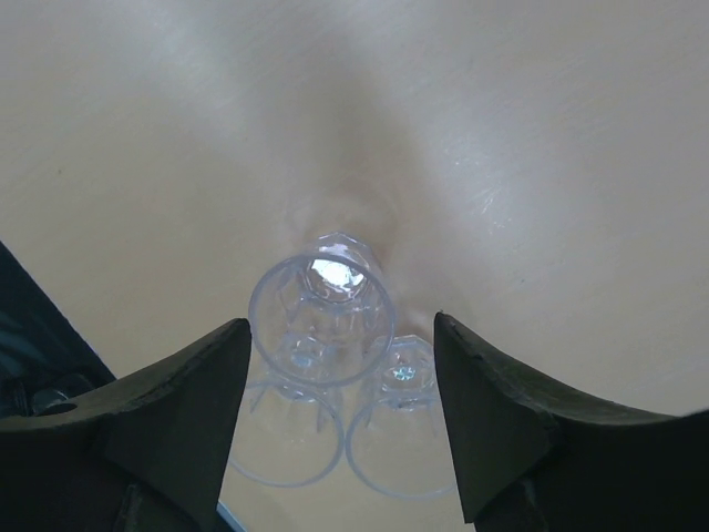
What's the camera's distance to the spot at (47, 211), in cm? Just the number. 25.7
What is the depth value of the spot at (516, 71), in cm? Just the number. 21.3
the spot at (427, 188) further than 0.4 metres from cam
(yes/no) No
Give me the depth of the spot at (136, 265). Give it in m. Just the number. 0.264
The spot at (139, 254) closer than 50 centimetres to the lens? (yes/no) Yes
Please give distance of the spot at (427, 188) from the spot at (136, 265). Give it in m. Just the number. 0.178
